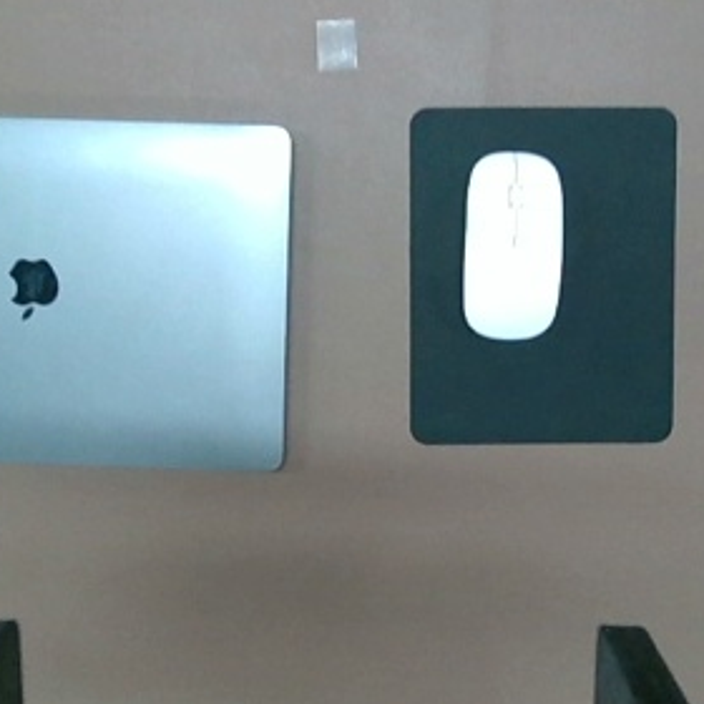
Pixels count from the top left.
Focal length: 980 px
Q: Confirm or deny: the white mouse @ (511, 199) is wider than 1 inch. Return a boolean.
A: True
